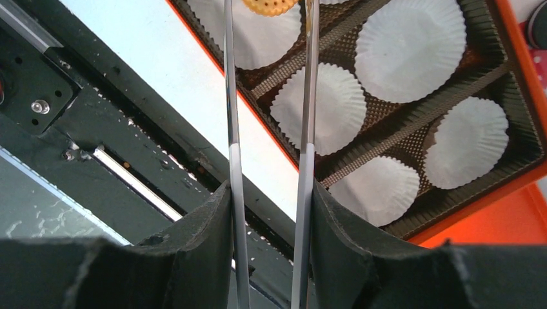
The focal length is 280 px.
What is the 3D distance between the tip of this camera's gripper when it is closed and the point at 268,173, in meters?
0.158

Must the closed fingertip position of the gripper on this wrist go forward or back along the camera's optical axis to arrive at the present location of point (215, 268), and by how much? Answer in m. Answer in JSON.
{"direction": "back", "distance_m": 0.070}

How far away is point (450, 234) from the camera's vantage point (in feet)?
1.104

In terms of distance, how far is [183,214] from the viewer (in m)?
0.321

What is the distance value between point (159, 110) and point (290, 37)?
155mm

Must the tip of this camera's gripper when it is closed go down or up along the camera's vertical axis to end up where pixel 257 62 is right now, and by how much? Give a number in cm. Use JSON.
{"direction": "up", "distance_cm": 10.1}

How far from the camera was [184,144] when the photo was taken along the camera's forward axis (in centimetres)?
30.8

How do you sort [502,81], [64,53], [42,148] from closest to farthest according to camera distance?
1. [502,81]
2. [64,53]
3. [42,148]

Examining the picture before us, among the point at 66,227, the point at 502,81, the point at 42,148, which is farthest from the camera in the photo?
the point at 66,227

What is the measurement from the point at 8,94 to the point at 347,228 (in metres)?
0.335

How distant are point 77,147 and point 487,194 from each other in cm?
41.3

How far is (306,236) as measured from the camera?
11.7cm

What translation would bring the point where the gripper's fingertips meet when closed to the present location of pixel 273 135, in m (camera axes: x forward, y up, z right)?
(0.084, 0.033, 0.000)

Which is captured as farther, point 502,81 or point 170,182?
point 170,182

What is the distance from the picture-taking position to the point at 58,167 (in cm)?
29.2

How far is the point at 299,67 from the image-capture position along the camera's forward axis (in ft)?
0.765

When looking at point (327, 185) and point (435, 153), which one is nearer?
point (327, 185)

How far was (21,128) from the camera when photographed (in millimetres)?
276

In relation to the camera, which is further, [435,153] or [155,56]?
[435,153]

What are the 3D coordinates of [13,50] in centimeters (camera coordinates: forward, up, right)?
(24.8, 9.4, -23.6)

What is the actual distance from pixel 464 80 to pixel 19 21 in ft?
1.312

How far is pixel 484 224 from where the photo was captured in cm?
33.3

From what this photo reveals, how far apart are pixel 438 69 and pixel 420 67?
16mm

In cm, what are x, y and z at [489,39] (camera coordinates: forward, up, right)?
(22.5, 9.4, 17.5)

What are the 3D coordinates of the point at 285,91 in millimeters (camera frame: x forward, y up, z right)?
(252, 58, 9)

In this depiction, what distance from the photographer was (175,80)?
0.270 m

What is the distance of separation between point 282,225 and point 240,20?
22.8 centimetres
